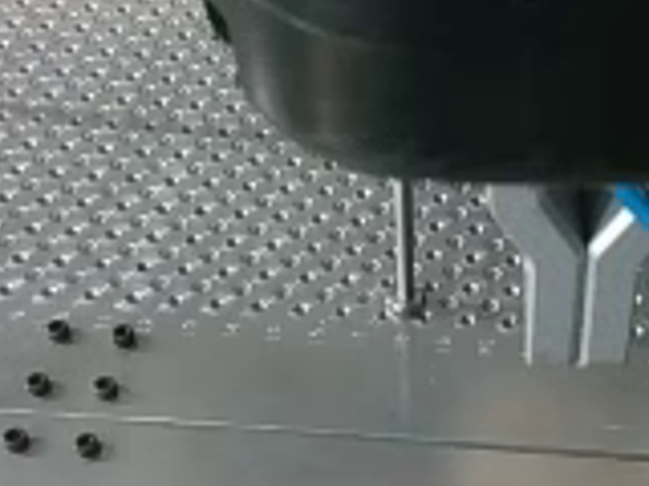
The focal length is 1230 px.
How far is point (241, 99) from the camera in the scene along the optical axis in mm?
702

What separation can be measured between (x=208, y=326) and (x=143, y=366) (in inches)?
1.39

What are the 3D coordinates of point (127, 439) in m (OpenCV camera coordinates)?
(-0.085, 0.086, 0.551)

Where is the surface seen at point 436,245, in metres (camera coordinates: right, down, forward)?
(0.056, 0.001, 0.618)

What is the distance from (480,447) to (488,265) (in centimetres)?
10.7

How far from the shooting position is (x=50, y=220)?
2.115ft

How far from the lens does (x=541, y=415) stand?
0.543m

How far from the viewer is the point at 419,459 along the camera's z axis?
53.2cm

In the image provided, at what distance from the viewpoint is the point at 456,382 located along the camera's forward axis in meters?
0.559

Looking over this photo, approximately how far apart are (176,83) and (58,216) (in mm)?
114

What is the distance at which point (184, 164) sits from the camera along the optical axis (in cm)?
66.8

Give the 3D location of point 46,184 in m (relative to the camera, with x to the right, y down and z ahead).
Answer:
(-0.142, -0.030, 0.663)

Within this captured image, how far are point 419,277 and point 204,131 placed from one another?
0.517ft

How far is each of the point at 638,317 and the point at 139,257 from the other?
24.6 centimetres

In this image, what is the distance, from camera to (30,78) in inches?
28.43

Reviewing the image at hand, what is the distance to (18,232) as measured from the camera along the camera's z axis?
641 millimetres

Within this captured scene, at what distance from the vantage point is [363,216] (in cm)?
63.4
